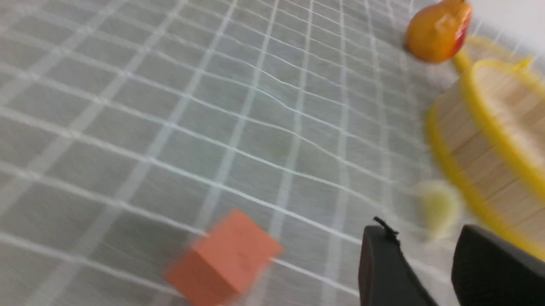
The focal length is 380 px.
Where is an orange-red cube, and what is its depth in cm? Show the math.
Position in the image: (225, 256)
Edge pixels: (198, 240), (249, 288)
Size in the image = sqrt((249 - 198)^2 + (288 - 240)^2) = 70 px
Actual size ≈ 3.1 cm
Distance = focal length * actual size / size in the image = 380 * 3.1 / 70 = 16.8 cm
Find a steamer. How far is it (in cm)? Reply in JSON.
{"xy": [477, 157], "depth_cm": 35.4}
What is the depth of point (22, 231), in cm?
17.2
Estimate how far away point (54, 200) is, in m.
0.190
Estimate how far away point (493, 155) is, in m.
0.340
